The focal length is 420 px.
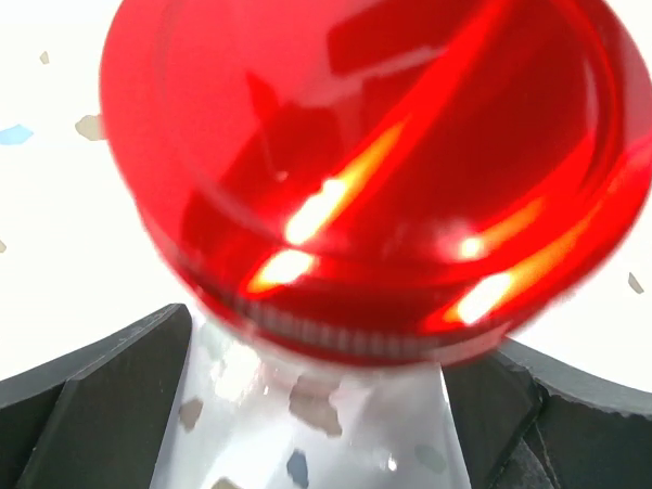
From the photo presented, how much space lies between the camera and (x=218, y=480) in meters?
0.135

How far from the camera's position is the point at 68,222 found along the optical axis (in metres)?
0.165

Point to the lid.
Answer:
(382, 165)

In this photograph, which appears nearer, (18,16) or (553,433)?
(553,433)

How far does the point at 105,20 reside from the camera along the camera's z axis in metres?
0.205

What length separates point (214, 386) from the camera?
145 millimetres

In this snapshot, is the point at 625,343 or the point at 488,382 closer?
the point at 488,382

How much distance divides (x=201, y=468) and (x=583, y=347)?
5.65 inches

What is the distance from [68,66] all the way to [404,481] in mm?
221

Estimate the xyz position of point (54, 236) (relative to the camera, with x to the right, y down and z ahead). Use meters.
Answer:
(-0.104, -0.003, 0.162)

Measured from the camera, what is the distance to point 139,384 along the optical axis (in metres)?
0.105

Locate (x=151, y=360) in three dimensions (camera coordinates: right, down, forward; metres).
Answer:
(-0.046, 0.031, 0.112)

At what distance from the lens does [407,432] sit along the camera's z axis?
0.469ft

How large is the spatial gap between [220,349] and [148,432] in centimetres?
4.1

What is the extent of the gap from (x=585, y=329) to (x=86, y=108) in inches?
8.89

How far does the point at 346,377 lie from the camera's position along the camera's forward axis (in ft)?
0.487

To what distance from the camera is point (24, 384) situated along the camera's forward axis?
7.8 centimetres

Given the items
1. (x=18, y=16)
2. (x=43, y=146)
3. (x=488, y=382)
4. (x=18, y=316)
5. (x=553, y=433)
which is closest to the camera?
(x=553, y=433)
